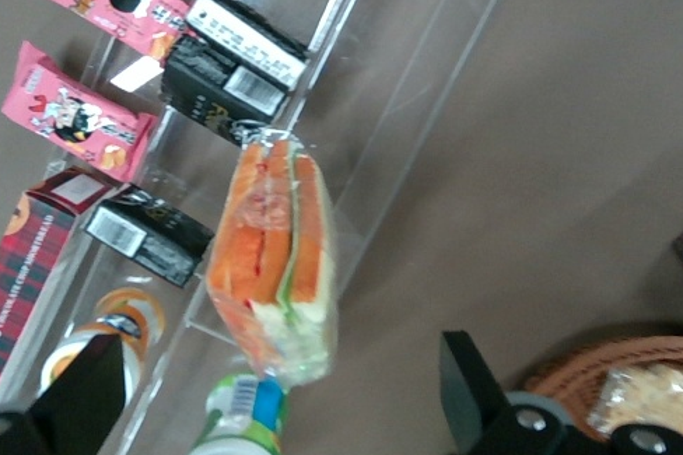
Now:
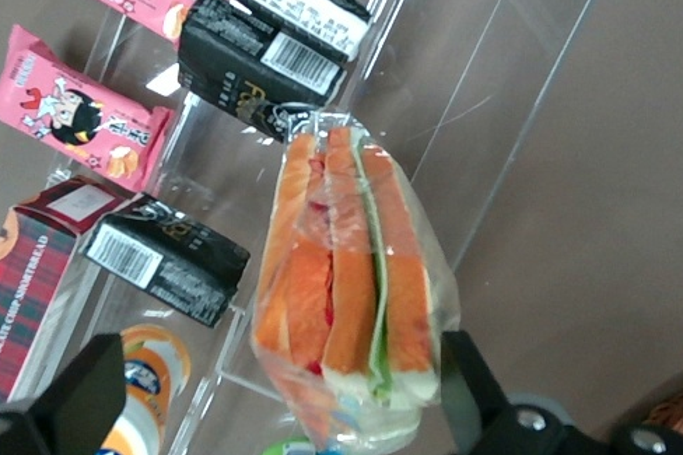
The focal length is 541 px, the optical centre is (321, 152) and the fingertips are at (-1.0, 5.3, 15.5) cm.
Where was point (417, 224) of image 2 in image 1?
[324, 213]
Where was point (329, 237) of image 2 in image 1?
[263, 220]
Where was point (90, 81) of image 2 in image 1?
[86, 90]
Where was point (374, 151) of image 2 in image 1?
[304, 160]
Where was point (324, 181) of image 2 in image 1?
[265, 180]
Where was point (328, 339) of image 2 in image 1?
[255, 284]
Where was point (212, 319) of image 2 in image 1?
[182, 281]
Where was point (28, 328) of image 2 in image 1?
[34, 288]
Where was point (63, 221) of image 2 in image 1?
[65, 204]
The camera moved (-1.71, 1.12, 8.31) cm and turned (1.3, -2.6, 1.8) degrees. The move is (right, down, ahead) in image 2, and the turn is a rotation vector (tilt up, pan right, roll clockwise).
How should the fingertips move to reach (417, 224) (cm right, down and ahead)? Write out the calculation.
Same point in image 1: (324, 213)
Lens distortion: small
Corrected for the turn = (324, 213) rotated by (-1.3, 2.6, -1.8) degrees = (351, 225)
Parallax in x = 351 − 417 = -66 px
Pixels from centre = 351 − 321 = 30 px
Depth = (focal length × move right − pixels from centre × move ahead) / parallax = (541 × (-1.71) − 30 × 8.31) / (-66) = (-925.11 − 249.3) / (-66) = -1174.41 / (-66) = 17.8 cm
Right of the camera = (x − centre x) × depth / focal length = (417 − 321) × 17.8 / 541 = 3.2 cm
Down from the camera = (y − centre y) × depth / focal length = (224 − 152) × 17.8 / 541 = 2.4 cm
From the fingertips = (right, down, depth) − fingertips = (3.2, 2.4, 17.8) − (-1.0, 5.3, 15.5) = (4.2, -2.9, 2.3) cm
Between the fingers? no
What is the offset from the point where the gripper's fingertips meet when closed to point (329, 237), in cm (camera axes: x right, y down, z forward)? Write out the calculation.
Same point in image 1: (263, 220)
Lens distortion: small
Corrected for the turn = (263, 220) rotated by (-1.3, 2.6, -1.8) degrees = (290, 234)
Parallax in x = 290 − 329 = -39 px
Pixels from centre = 290 − 321 = -31 px
Depth = (focal length × move right − pixels from centre × move ahead) / parallax = (541 × (-1.71) − (-31) × 8.31) / (-39) = (-925.11 − (-257.61)) / (-39) = -667.5 / (-39) = 17.1 cm
Right of the camera = (x − centre x) × depth / focal length = (329 − 321) × 17.1 / 541 = 0.3 cm
Down from the camera = (y − centre y) × depth / focal length = (237 − 152) × 17.1 / 541 = 2.7 cm
From the fingertips = (right, down, depth) − fingertips = (0.3, 2.7, 17.1) − (-1.0, 5.3, 15.5) = (1.3, -2.6, 1.6) cm
Between the fingers? no
